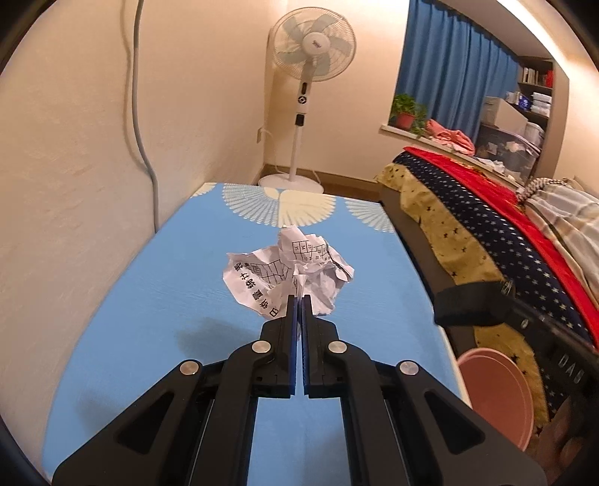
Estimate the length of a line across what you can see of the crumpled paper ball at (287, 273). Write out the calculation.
True size: about 6.8 cm
Endpoints: (248, 253), (335, 299)
Size in pixels = sqrt((335 - 248)^2 + (299 - 253)^2) = 98 px
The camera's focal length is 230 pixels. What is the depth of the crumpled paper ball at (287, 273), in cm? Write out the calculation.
Depth = focal length * true size / size in pixels = 230 * 6.8 / 98 = 16.0 cm
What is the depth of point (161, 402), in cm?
4.9
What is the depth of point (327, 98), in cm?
122.6
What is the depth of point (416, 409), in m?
0.05
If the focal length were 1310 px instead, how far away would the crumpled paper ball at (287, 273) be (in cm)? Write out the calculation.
Depth = focal length * true size / size in pixels = 1310 * 6.8 / 98 = 90.9 cm
